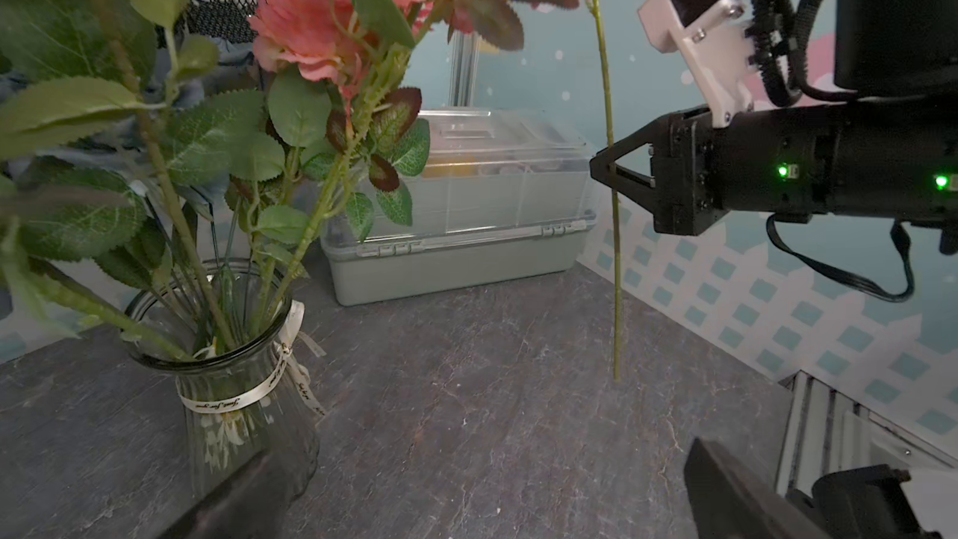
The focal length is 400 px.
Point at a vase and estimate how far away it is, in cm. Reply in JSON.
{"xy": [248, 414], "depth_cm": 29.3}
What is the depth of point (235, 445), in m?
0.303
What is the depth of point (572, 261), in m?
0.691
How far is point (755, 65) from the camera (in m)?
0.242
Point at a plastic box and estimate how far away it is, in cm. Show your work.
Position in the image: (501, 193)
Endpoints: (441, 110), (470, 285)
Size in pixels = sqrt((470 - 441)**2 + (285 - 110)**2) = 177 px
Real size ~ 25.6 cm
Distance from the camera = focal length * real size / size in pixels = 400 * 25.6 / 177 = 57.9 cm
